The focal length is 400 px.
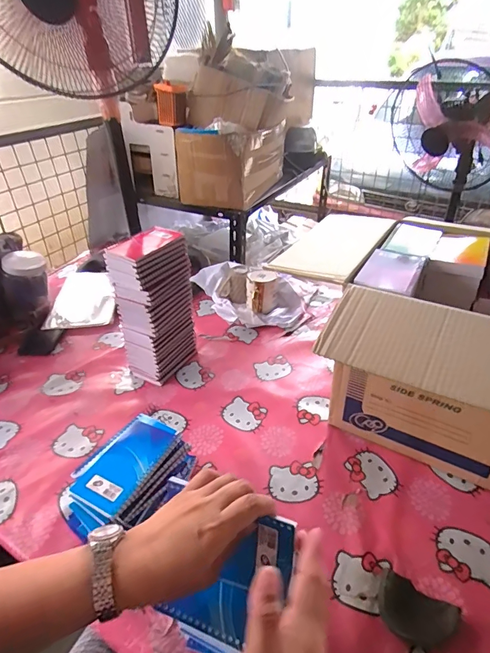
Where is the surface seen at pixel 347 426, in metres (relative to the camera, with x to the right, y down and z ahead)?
(0.185, 0.180, 0.714)

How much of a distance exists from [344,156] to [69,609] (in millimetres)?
2030

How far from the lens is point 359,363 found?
1.584 ft

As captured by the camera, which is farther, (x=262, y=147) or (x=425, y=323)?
(x=262, y=147)

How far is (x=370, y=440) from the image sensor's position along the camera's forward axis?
706mm

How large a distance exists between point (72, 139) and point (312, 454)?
116.8cm

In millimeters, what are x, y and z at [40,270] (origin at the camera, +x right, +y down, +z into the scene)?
(-498, -137, 970)

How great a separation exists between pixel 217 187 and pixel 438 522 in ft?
3.366

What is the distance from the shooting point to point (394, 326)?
1.664 ft

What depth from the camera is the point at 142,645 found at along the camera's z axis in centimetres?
46.8

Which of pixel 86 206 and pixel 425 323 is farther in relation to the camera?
pixel 86 206

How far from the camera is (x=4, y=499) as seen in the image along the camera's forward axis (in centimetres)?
62.1

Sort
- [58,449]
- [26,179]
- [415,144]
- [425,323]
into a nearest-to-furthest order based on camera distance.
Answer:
[425,323], [58,449], [26,179], [415,144]

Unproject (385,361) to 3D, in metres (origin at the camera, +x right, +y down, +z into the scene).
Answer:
(0.168, 0.042, 0.476)

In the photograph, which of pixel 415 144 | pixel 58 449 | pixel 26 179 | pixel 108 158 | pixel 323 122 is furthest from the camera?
pixel 323 122

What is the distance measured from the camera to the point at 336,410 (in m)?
0.714

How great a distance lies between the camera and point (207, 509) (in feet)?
1.093

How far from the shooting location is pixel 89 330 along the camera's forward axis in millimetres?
984

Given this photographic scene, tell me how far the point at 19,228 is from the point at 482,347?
117.6cm

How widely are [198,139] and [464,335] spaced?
91.9 centimetres

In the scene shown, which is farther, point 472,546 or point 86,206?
point 86,206

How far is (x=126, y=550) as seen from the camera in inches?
12.54

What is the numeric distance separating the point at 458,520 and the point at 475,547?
1.53 inches
